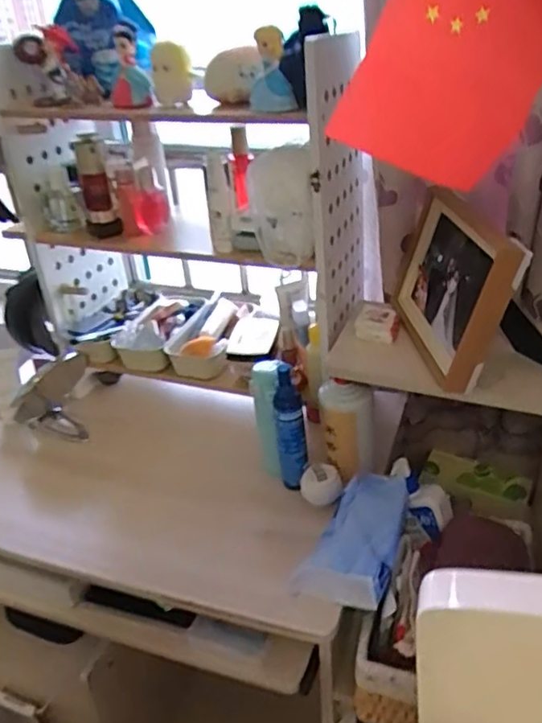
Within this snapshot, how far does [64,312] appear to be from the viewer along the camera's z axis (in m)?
1.143

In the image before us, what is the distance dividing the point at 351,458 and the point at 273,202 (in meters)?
0.382

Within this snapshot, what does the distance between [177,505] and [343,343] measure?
353mm

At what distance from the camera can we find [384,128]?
1.590 ft

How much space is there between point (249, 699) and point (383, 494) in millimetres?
586

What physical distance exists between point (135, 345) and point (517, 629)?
788 millimetres

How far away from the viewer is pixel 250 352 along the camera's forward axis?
95.7 cm

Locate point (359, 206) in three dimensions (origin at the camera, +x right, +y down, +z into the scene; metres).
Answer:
(0.151, -0.263, 0.986)

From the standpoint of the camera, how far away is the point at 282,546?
830 mm

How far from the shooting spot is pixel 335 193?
2.700 feet

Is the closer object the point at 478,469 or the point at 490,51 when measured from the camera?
the point at 490,51

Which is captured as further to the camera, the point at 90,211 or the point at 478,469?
the point at 478,469

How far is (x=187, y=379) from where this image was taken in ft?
3.380

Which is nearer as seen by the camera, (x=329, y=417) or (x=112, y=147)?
(x=329, y=417)

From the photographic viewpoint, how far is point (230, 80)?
82.3 centimetres

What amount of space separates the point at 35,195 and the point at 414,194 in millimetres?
632

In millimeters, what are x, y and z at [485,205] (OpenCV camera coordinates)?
(325, -236, 869)

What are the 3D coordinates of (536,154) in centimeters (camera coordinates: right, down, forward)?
(36.9, -28.8, 78.6)

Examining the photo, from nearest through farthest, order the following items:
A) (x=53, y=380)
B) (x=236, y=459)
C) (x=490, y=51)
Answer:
1. (x=490, y=51)
2. (x=236, y=459)
3. (x=53, y=380)

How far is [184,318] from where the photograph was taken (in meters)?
1.115

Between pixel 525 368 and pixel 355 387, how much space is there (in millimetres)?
229

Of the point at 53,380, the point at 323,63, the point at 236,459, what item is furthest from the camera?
the point at 53,380

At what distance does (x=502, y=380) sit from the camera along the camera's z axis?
0.762 m
